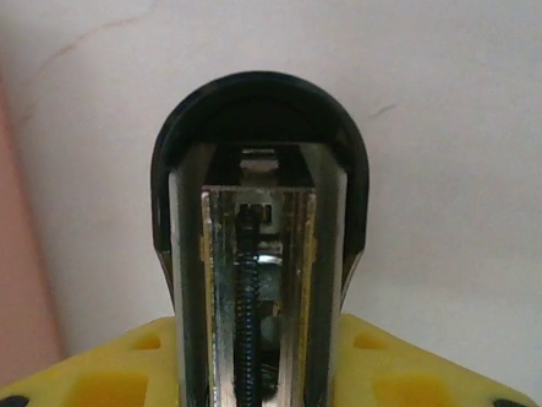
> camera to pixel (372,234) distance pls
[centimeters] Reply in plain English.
From the viewpoint of this photo, pixel (372,234) is 13 cm away.
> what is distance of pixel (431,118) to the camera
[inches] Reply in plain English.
The distance between the lens and pixel (431,118) is 5 in.
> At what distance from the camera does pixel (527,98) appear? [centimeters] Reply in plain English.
Pixel (527,98) sits 12 cm from the camera.
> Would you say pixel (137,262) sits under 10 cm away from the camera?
No.
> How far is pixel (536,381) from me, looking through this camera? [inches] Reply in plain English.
The camera sees pixel (536,381) at a depth of 5 in.
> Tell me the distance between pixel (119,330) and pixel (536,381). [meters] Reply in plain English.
The distance from pixel (119,330) to pixel (536,381) is 0.11 m.
